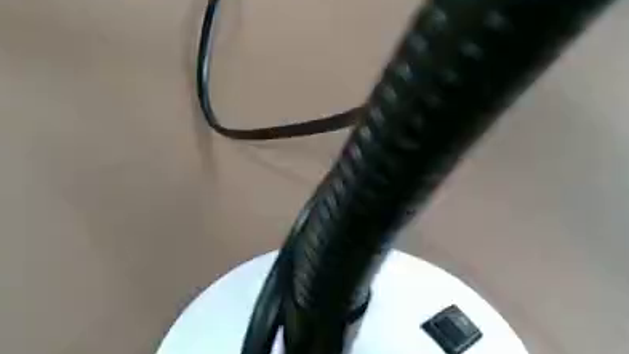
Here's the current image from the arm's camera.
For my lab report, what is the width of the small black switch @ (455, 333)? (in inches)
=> 0.6 inches or so.
